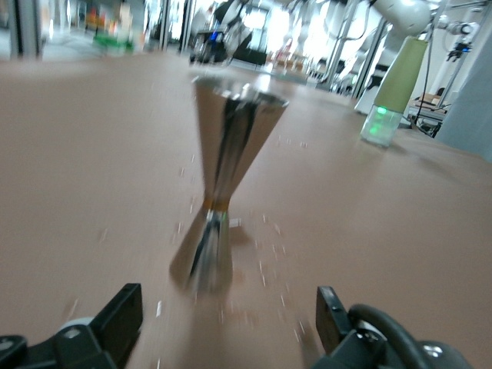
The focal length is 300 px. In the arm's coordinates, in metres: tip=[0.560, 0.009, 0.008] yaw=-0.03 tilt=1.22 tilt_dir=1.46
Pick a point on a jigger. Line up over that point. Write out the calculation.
Jigger: at (224, 177)
Going straight down, the gripper lands at: (225, 316)
Offset right in the picture ≈ -0.016 m
Offset up in the picture ≈ 0.023 m
Picture right, in the arm's axes = (cos(yaw), sin(yaw)) = (cos(-0.03), sin(-0.03)) = (1.000, -0.030)
Picture up, in the arm's axes = (-sin(yaw), cos(yaw)) = (0.030, 1.000)
Move = offset right × picture right + offset up × picture up = -0.016 × (1.000, -0.030) + 0.023 × (0.030, 1.000) = (-0.015, 0.023) m
New position = tip + move = (0.560, 0.009) + (-0.015, 0.023) = (0.545, 0.032) m
Length of the move = √((-0.015)² + 0.023²) = 0.027 m
Lined up before moving (within 0.02 m)? 0.027 ≥ 0.02, so no
